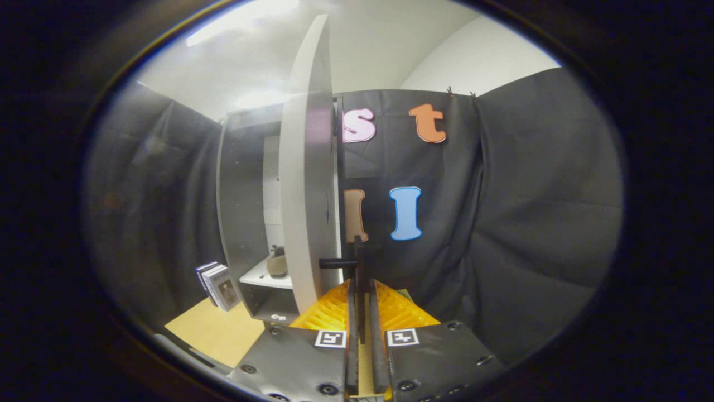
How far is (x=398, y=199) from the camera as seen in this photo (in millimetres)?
945

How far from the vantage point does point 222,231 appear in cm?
43.0

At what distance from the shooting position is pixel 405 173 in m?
0.92

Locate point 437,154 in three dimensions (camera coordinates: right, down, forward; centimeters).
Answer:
(40.2, -33.0, 88.1)

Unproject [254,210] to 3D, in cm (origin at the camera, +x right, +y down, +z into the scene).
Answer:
(-43.2, 0.9, 64.9)

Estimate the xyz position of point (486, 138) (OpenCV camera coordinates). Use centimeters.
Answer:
(66.2, -42.2, 73.6)

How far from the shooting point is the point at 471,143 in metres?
0.79

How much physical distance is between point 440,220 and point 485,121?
0.70 metres

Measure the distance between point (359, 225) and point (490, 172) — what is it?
30.47 inches

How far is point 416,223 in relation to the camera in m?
0.95

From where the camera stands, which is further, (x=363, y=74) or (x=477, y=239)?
(x=363, y=74)

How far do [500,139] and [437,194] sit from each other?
49.5 centimetres

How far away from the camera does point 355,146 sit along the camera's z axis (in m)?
0.93

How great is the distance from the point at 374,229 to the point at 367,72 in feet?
8.53

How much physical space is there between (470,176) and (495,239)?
39.4 centimetres

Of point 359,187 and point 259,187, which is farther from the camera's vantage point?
point 359,187

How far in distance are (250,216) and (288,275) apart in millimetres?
296

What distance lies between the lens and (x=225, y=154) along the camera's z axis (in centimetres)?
43.0

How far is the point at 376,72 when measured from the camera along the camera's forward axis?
1957mm

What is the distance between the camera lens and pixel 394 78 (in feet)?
6.63

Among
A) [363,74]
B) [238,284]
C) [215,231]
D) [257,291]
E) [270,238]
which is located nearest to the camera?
[238,284]

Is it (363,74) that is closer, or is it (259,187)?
(259,187)

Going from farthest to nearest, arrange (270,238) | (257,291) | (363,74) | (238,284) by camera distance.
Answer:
1. (363,74)
2. (270,238)
3. (257,291)
4. (238,284)
